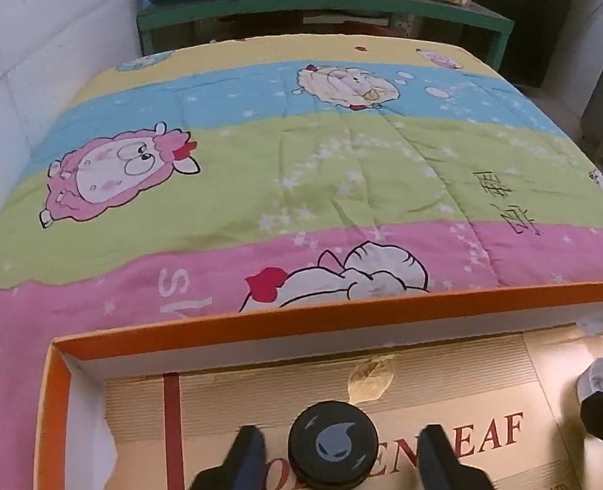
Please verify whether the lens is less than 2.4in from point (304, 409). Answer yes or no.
No
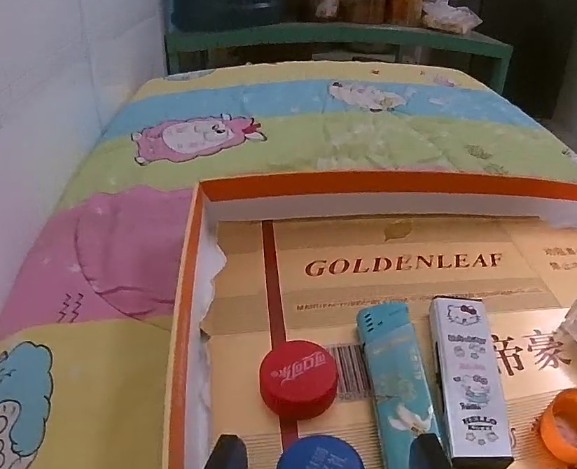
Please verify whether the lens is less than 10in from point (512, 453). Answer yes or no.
Yes
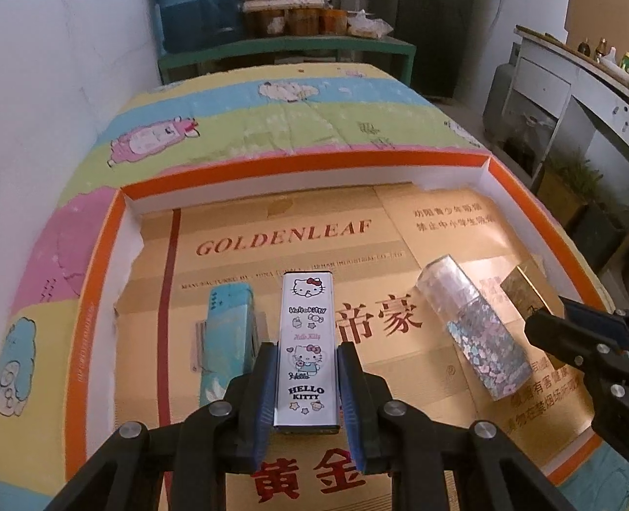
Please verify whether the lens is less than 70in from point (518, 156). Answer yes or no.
Yes
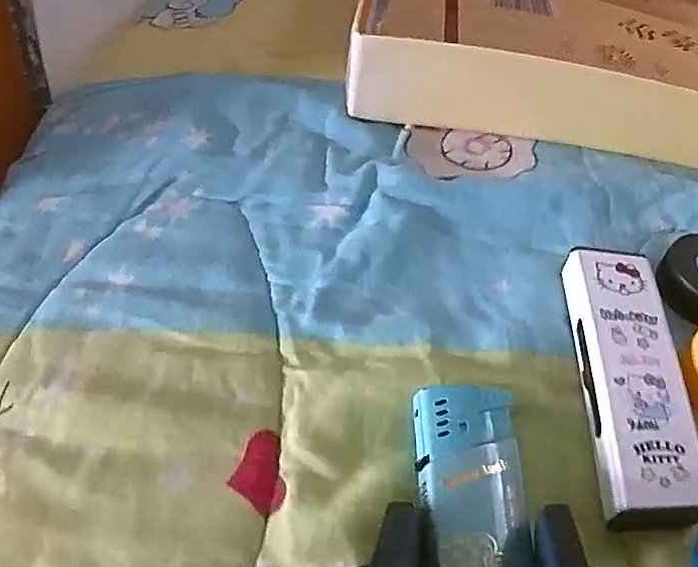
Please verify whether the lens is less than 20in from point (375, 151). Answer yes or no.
Yes
